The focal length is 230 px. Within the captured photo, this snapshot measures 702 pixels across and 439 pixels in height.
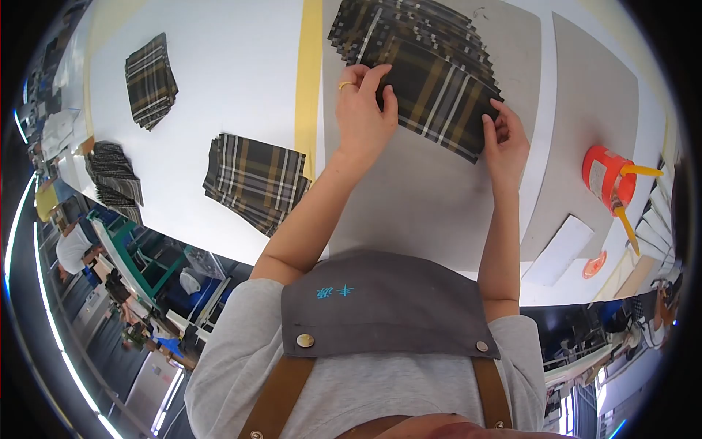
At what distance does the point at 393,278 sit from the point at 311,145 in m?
0.252

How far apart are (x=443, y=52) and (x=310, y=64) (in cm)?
20.3

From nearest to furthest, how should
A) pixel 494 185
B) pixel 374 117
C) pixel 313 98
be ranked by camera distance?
pixel 374 117, pixel 494 185, pixel 313 98

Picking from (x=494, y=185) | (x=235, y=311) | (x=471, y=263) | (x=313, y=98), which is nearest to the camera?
(x=235, y=311)

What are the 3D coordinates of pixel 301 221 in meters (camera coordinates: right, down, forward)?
(-0.060, 0.008, 0.299)

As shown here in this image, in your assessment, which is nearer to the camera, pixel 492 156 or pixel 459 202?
pixel 492 156

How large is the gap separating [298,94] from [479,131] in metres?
0.294

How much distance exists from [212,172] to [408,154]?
398 millimetres

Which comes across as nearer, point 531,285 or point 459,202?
point 459,202

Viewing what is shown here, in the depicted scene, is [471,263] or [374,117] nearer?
[374,117]

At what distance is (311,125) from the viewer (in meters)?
0.346

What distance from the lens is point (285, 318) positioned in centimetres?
18.1

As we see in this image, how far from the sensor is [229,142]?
1.274ft

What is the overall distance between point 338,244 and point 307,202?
0.192 m

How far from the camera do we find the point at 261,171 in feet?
1.325

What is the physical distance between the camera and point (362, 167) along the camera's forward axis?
0.285 meters

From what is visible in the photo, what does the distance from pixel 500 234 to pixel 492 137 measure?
15.2cm

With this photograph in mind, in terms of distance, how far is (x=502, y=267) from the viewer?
29.3 cm

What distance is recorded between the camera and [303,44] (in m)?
0.276

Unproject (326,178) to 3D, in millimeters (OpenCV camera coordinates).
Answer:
(-26, -48, 296)

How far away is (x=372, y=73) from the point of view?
0.243 meters

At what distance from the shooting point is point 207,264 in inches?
44.37

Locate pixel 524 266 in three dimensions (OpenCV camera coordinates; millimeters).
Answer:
(437, 128, 416)
